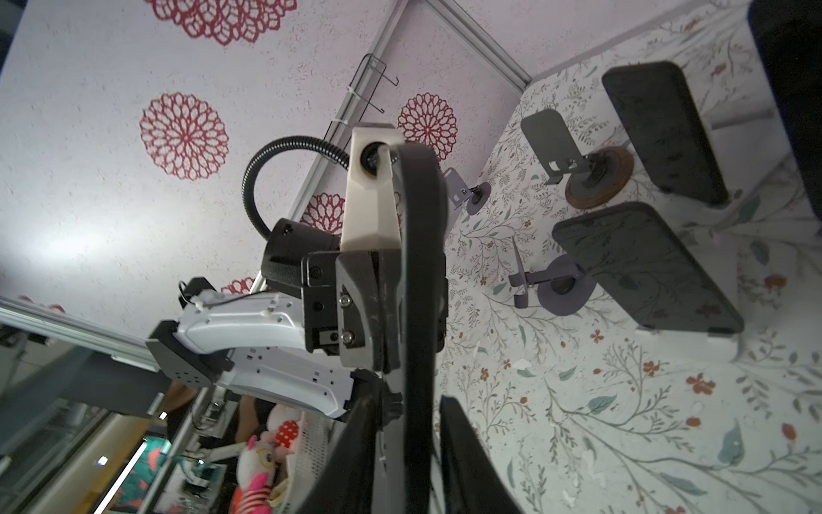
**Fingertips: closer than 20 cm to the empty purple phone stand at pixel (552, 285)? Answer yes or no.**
No

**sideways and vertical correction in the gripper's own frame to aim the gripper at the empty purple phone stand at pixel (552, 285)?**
Right by 20.4 cm and down by 13.4 cm

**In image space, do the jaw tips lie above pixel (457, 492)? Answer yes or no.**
Yes

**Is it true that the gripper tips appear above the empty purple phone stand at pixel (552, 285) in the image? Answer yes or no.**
No

